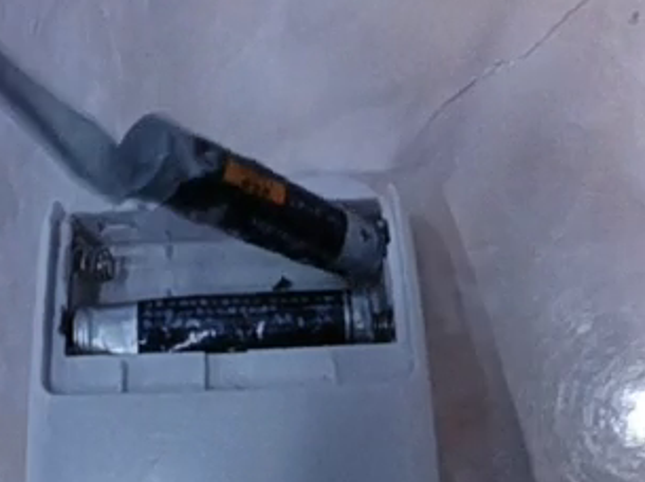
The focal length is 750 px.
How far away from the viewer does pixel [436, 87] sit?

It's about 4.5 inches away.

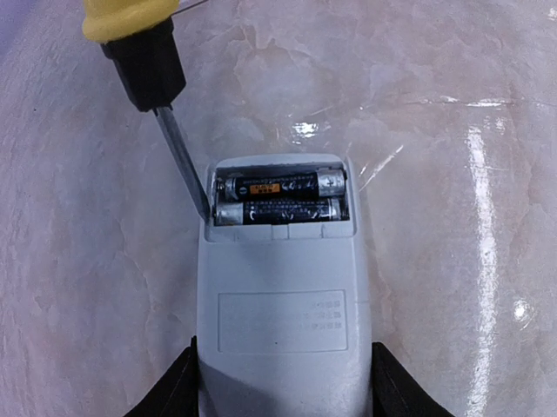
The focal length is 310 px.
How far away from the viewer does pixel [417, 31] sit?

It's about 4.9 inches away.

